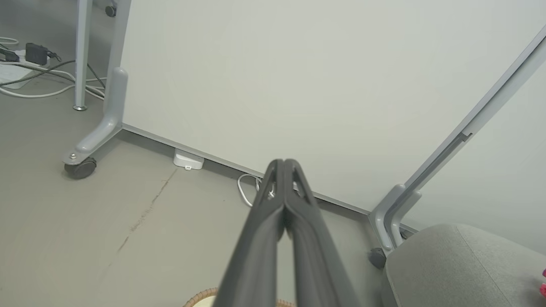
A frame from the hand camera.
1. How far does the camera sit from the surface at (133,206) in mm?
650 millimeters
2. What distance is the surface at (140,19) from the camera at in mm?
605 millimeters
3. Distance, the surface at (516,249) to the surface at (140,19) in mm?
1074 millimeters
